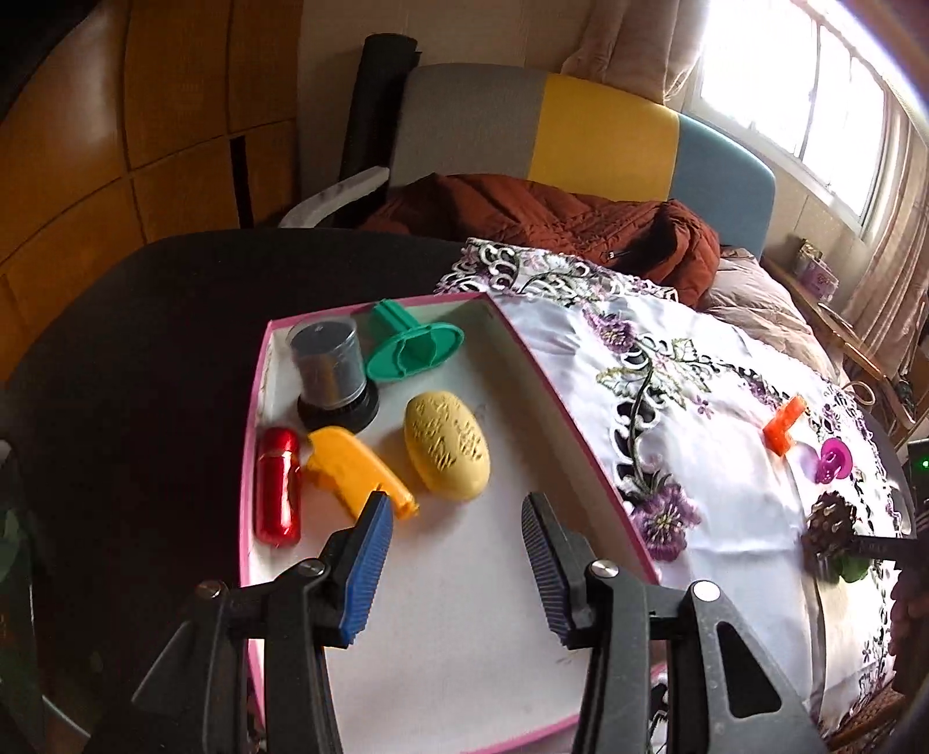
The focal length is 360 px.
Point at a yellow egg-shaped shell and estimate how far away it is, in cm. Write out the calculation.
Location: (446, 446)
Edges: (411, 460), (482, 432)
Apparent size = sqrt((482 - 411)^2 + (460 - 432)^2) = 76 px
Physical size ≈ 4.2 cm
Distance from the camera = focal length * physical size / apparent size = 360 * 4.2 / 76 = 19.9 cm
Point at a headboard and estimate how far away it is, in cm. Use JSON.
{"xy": [572, 134], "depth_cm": 67.9}
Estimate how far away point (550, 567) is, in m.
0.08
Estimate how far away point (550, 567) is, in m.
0.08
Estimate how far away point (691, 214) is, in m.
0.59
